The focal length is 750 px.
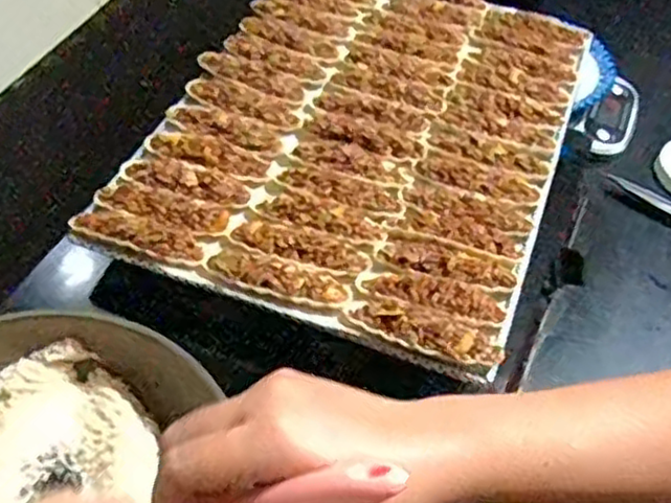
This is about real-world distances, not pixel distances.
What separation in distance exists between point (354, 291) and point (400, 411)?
18.9 centimetres

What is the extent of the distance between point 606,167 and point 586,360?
240 mm

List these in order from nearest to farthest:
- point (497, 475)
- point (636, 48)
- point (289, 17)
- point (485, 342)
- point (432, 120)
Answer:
point (497, 475), point (485, 342), point (432, 120), point (289, 17), point (636, 48)

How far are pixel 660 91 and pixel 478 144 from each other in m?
1.145

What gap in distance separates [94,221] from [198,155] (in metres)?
0.101

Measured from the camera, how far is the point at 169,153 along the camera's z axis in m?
0.603

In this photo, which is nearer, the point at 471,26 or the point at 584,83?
the point at 471,26

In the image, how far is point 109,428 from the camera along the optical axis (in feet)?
1.478

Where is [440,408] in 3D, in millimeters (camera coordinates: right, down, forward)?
(49, 73, 349)

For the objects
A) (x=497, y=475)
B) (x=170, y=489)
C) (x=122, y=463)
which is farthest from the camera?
(x=122, y=463)

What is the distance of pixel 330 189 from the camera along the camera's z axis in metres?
0.580

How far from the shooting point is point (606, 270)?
70.6cm

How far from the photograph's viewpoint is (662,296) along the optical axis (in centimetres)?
70.0

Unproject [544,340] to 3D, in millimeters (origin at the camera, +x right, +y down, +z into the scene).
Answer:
(181, 77, 645)

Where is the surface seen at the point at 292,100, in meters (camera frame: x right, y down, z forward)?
(-0.038, -0.133, 0.659)

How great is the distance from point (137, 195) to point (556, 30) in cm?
44.3

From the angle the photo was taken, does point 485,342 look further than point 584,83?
No

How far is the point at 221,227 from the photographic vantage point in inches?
22.08

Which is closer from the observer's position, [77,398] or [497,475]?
[497,475]

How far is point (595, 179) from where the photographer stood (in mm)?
766

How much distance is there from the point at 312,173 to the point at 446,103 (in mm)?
154

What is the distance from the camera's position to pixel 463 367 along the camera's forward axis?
0.488m

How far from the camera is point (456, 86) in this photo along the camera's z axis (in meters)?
0.682
